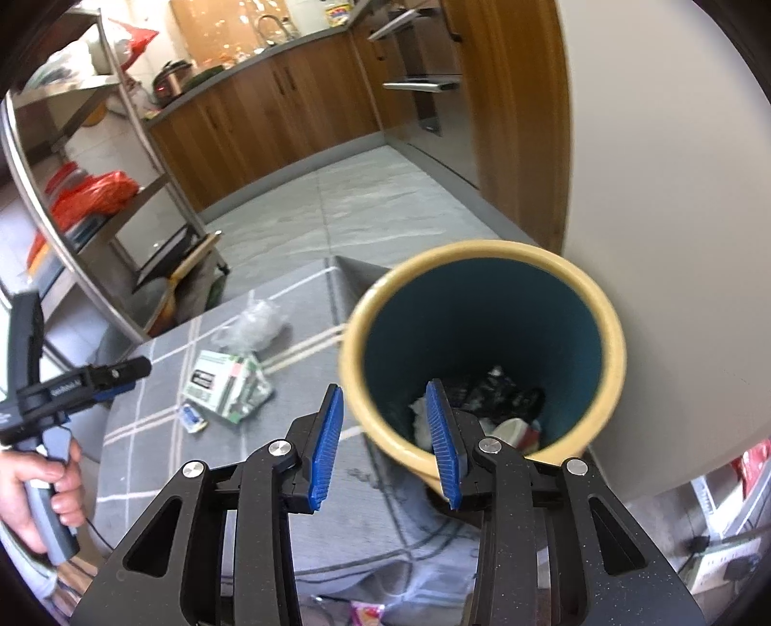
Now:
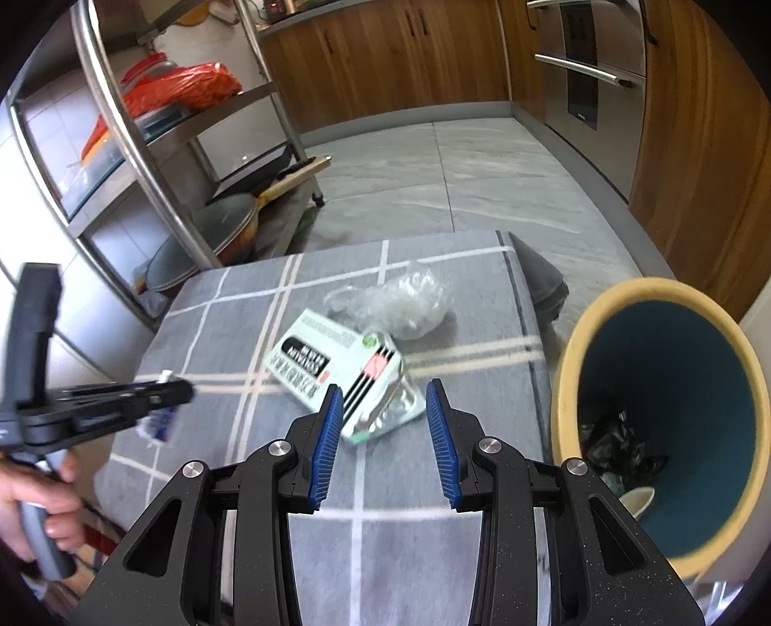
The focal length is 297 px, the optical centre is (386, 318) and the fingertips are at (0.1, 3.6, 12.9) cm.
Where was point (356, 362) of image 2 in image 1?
[227, 371]
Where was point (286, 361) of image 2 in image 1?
[193, 386]
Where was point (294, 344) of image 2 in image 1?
[197, 374]
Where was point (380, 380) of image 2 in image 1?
[239, 377]
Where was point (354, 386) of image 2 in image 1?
[226, 386]
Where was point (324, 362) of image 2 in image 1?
[212, 378]
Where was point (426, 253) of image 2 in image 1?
[276, 290]
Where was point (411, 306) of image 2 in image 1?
[255, 328]
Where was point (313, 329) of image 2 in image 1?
[206, 361]
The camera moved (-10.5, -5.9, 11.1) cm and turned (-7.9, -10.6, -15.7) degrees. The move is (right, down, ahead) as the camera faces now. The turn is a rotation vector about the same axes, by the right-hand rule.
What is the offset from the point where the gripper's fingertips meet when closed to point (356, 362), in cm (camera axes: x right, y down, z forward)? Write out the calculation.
Match in image 1: (227, 371)
Lens distortion: noticeable, but triangulation still works here
Without the rotation = (227, 371) rotated by (7.9, 10.6, 15.7) degrees = (290, 293)
Disparity in y = 293 - 362 = -69 px
Pixels from centre = 293 - 318 = -25 px
Depth = (focal length * move down - pixels from centre * move ahead) / disparity = (297 * (-5.9) - (-25) * 11.1) / (-69) = (-1752.3 - (-277.5)) / (-69) = -1474.8 / (-69) = 21.4 cm
Right of the camera ~ -2.2 cm
Down from the camera ~ 3.3 cm
Offset = (right, down, depth) - fingertips = (-2.2, 3.3, 21.4) - (0.1, 3.6, 12.9) = (-2.3, -0.3, 8.5) cm
Between the fingers? no
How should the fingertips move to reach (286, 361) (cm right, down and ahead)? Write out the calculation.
Match in image 1: (193, 386)
Lens distortion: noticeable, but triangulation still works here
Without the rotation = (193, 386) rotated by (7.9, 10.6, 15.7) degrees = (260, 298)
Disparity in y = 298 - 361 = -63 px
Pixels from centre = 298 - 318 = -20 px
Depth = (focal length * move down - pixels from centre * move ahead) / disparity = (297 * (-5.9) - (-20) * 11.1) / (-63) = (-1752.3 - (-222)) / (-63) = -1530.3 / (-63) = 24.3 cm
Right of the camera ~ -8.6 cm
Down from the camera ~ 3.7 cm
Offset = (right, down, depth) - fingertips = (-8.6, 3.7, 24.3) - (0.1, 3.6, 12.9) = (-8.7, 0.1, 11.4) cm
Between the fingers? no
